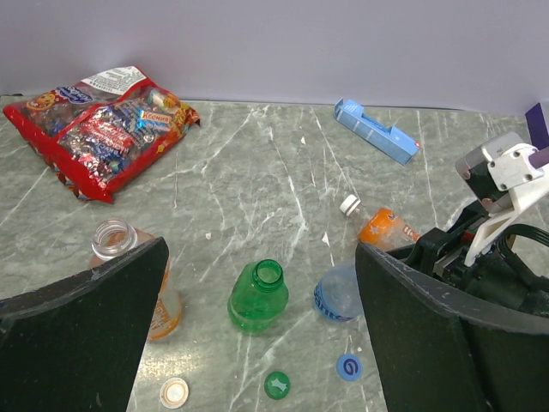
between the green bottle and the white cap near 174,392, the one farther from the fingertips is the white cap.
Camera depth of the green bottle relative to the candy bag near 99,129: closer.
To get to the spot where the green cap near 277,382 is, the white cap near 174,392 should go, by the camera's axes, 5 inches right, 0 inches up and 1 inch forward.
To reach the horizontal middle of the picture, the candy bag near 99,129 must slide right.
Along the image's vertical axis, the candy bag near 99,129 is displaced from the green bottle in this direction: up.
